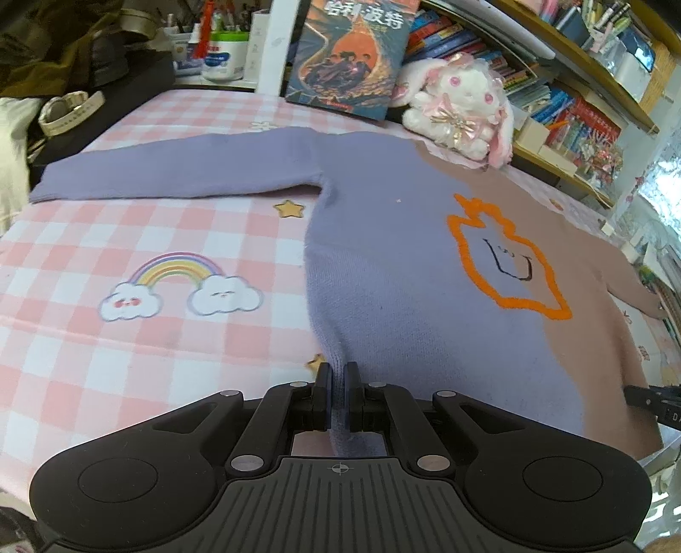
| point (181,87) camera distance | 0.45 metres |
| depth to point (452,340) | 0.19 metres |
| camera-nearest of point (147,388) and point (296,246) | point (147,388) |
| which nearer point (529,156) vs point (159,52) | point (159,52) |
| distance from camera to point (550,202) | 0.50 metres |
| 3D distance between point (147,388) and point (181,87) | 0.58 metres |
| range point (452,340) to point (550,202) | 0.50 metres |
